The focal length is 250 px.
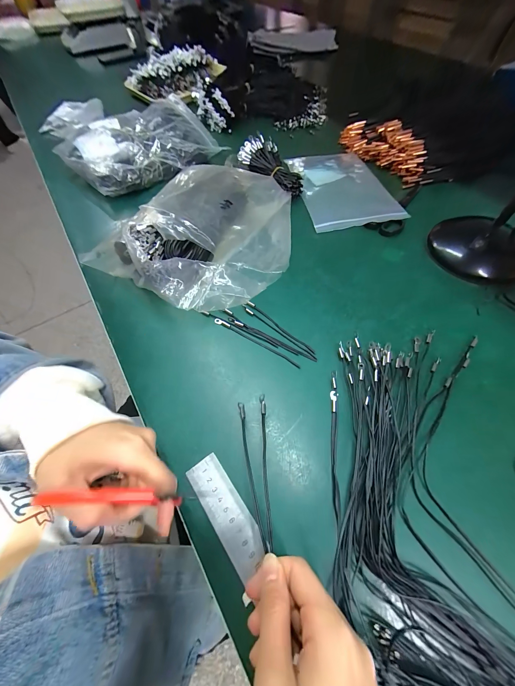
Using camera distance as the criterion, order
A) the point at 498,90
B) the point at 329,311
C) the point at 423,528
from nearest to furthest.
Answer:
the point at 423,528, the point at 329,311, the point at 498,90

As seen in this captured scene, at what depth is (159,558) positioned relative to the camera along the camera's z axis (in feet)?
0.922

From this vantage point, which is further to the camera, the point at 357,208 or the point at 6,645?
the point at 357,208

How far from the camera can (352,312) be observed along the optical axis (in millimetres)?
338

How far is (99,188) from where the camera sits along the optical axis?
0.451m

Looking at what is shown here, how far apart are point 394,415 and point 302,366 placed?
0.109 m

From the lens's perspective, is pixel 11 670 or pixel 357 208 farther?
pixel 357 208

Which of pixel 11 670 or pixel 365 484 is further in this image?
pixel 365 484

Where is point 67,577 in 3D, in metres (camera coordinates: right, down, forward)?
(-0.139, 0.172, 0.185)

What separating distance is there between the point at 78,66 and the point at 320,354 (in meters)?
1.423

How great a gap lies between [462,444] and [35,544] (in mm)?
377

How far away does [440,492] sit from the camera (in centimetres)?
23.3

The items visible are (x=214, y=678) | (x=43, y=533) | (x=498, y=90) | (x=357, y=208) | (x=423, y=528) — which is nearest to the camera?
(x=43, y=533)

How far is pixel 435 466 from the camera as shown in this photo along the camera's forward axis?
0.799 feet

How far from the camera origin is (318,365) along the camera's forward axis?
0.982 ft

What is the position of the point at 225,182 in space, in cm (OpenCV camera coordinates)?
(-4.8, -24.0, 37.6)

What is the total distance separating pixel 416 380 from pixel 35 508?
370 mm

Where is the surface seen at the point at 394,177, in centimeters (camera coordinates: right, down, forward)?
(26.8, -32.5, 49.3)

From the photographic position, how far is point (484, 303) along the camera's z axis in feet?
1.107

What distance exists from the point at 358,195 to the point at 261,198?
0.176 m

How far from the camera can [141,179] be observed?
1.559 ft

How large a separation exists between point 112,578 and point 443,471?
31.3cm

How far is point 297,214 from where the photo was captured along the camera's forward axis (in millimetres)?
445
